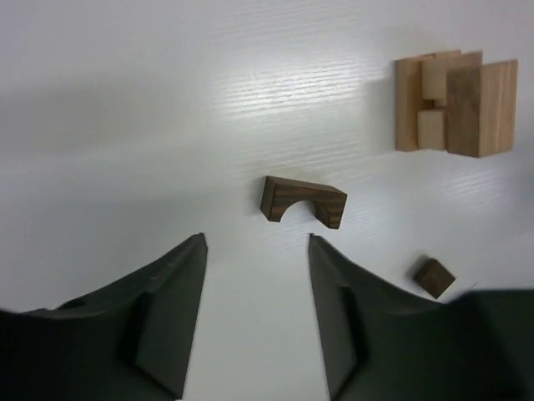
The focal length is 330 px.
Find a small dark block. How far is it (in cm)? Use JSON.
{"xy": [435, 278], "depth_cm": 31.3}
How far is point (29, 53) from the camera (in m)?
0.203
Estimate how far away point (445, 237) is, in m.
0.323
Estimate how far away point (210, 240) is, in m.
0.264
